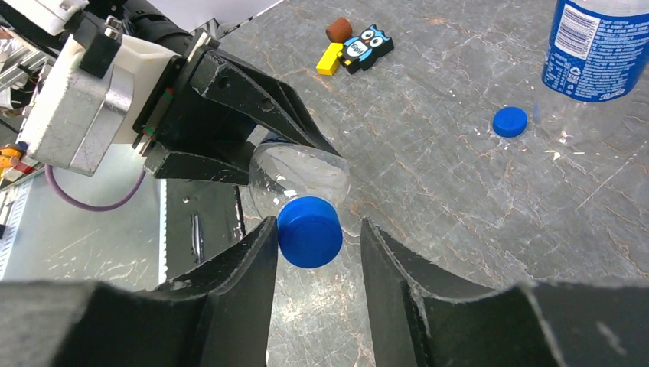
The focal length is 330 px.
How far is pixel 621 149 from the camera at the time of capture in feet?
0.937

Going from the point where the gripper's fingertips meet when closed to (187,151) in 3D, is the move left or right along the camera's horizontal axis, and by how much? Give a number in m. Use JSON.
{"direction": "left", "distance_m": 0.079}

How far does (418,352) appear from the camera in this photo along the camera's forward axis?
0.202 feet

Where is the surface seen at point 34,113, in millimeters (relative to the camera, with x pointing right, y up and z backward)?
(-113, 28, -129)

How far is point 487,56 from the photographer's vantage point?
1.262 feet

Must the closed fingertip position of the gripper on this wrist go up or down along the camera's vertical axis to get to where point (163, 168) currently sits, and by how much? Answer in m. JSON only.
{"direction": "up", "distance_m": 0.026}

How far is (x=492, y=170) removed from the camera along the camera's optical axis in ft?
1.054

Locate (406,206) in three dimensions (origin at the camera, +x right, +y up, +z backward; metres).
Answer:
(0.086, -0.022, -0.339)

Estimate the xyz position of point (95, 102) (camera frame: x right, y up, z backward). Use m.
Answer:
(-0.087, 0.032, -0.126)

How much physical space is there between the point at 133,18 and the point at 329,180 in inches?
6.39

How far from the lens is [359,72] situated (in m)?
0.455

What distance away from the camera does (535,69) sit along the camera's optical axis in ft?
1.155

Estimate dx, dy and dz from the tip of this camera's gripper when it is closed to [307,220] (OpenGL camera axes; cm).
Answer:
(-0.5, 0.1, 0.7)

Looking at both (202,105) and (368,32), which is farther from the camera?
(368,32)

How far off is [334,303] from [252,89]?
222mm

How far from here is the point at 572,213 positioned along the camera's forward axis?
27.7 cm

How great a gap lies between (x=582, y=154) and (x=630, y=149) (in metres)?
0.034

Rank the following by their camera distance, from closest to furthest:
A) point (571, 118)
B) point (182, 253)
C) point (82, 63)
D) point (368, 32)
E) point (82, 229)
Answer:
point (82, 63) < point (571, 118) < point (182, 253) < point (368, 32) < point (82, 229)

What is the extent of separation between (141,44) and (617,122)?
346 millimetres

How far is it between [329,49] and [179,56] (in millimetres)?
344

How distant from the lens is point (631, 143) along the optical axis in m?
0.285

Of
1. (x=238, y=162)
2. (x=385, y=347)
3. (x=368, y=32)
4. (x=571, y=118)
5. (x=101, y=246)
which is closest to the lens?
(x=385, y=347)

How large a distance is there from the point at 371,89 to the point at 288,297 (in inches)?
10.87

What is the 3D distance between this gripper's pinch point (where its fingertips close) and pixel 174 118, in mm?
104

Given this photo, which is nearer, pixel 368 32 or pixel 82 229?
pixel 368 32

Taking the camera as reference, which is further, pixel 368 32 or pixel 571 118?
pixel 368 32

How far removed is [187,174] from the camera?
0.659ft
